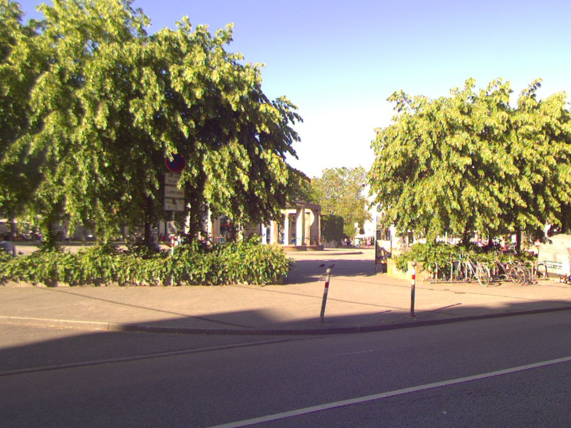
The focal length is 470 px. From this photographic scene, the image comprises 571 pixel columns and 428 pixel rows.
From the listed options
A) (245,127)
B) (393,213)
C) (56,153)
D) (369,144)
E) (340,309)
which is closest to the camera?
(340,309)

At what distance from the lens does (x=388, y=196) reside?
57.7 ft

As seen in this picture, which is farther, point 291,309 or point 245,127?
point 245,127

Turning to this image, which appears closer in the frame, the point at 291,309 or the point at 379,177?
the point at 291,309

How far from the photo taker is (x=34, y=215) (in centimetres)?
1311

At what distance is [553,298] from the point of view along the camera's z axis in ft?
36.5

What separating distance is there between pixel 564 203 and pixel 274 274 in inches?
549

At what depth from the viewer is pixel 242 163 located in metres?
13.5

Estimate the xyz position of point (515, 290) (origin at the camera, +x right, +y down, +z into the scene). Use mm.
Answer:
(6482, 2071, 12564)

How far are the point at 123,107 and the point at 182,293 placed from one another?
5.27 meters

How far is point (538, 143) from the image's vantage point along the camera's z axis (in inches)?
597

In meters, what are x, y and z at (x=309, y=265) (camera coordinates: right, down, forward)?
(1.04, 2.09, 19.95)

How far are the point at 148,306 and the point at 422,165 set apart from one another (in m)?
9.93

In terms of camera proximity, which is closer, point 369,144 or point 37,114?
point 37,114

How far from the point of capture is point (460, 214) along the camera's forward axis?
1542cm

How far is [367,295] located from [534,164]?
8802 mm

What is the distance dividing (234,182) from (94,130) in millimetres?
3832

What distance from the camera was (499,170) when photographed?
49.6ft

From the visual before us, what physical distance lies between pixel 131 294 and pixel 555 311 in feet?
31.5

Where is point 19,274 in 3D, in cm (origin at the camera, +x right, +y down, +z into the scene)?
(-696, 156, 1358)

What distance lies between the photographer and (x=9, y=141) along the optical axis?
12639mm

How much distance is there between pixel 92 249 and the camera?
14.4 metres

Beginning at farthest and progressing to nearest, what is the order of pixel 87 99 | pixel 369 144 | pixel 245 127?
pixel 369 144 → pixel 245 127 → pixel 87 99
